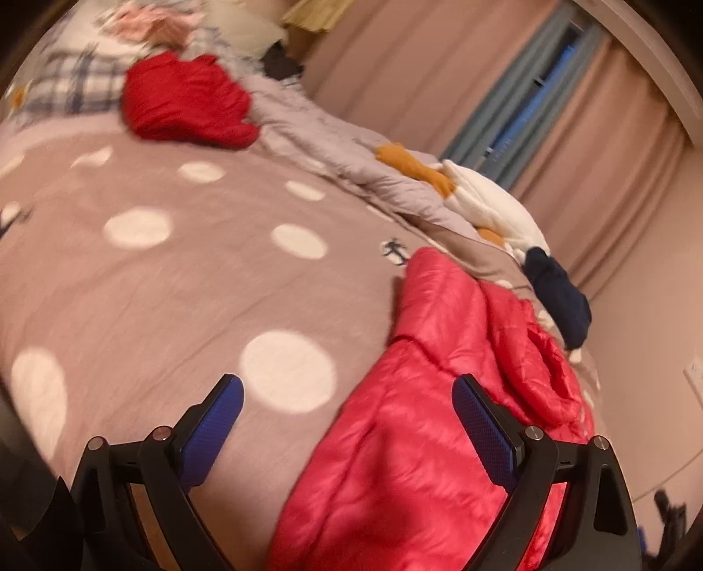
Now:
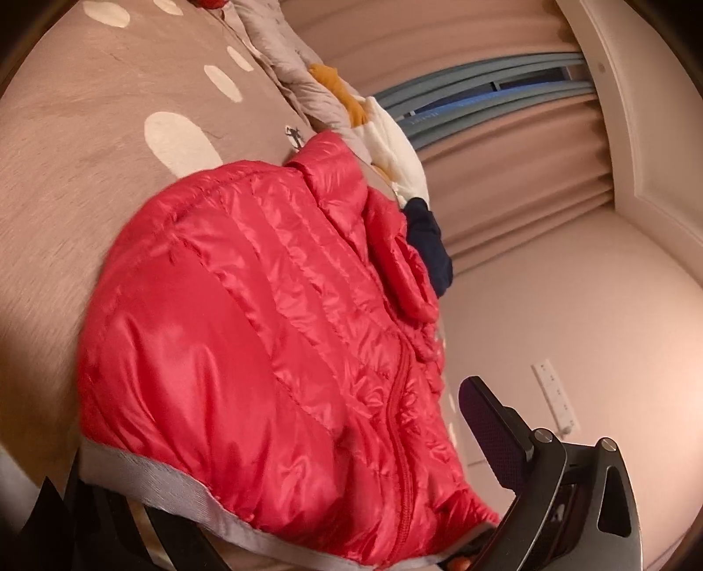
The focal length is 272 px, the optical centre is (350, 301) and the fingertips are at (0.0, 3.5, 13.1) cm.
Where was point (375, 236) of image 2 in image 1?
[505, 362]
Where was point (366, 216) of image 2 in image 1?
[492, 338]
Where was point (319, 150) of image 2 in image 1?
[421, 296]
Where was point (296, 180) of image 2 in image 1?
[414, 355]
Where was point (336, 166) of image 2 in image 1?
[444, 303]
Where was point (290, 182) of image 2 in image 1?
[412, 364]
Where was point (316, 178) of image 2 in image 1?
[430, 341]
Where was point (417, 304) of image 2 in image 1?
[558, 416]
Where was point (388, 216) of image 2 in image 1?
[512, 333]
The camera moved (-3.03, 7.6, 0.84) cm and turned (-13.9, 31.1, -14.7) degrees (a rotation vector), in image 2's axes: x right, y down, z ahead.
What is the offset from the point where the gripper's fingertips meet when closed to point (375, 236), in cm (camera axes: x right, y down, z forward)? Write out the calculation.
Same point in image 1: (505, 362)
Lens distortion: too large to triangulate
Depth by eye ≈ 28.4 cm
Right of the camera ≈ 2.6 cm
Down from the camera ≈ -7.0 cm
Offset = (right, down, depth) - fingertips = (2.6, -7.0, 28.4) - (0.0, 3.5, 13.1) = (2.6, -10.5, 15.3) cm
Would the fingertips close on that exact spot? no
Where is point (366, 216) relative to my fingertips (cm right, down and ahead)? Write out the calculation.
Same point in image 1: (492, 338)
Lens distortion: too large to triangulate
Depth by eye ≈ 29.4 cm
Right of the camera ≈ 1.8 cm
Down from the camera ≈ -9.6 cm
Offset = (right, down, depth) - fingertips = (1.8, -9.6, 29.4) - (0.0, 3.5, 13.1) = (1.8, -13.1, 16.3) cm
Would the fingertips close on that exact spot? no
